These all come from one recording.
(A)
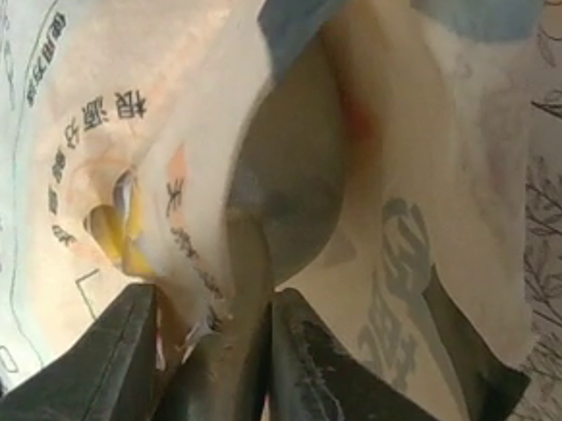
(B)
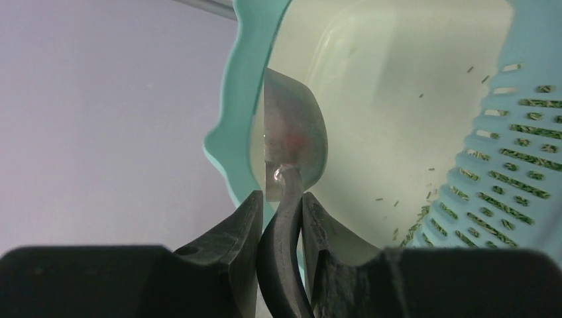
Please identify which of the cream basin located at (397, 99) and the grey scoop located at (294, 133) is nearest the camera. grey scoop
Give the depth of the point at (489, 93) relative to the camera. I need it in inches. 7.0
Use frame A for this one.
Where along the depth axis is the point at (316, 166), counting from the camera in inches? 6.3
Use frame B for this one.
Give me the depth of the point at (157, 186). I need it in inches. 26.1
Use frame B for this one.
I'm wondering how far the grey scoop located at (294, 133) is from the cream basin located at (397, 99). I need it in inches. 9.4
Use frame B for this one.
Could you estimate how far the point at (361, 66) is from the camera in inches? 16.6
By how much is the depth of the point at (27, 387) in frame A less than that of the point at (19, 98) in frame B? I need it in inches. 16.7
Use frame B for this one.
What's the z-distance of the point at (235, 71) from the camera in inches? 18.5
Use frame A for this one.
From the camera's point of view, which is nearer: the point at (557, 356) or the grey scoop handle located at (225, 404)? grey scoop handle located at (225, 404)
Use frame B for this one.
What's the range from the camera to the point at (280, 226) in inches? 4.6
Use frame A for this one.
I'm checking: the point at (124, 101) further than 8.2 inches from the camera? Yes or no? No.
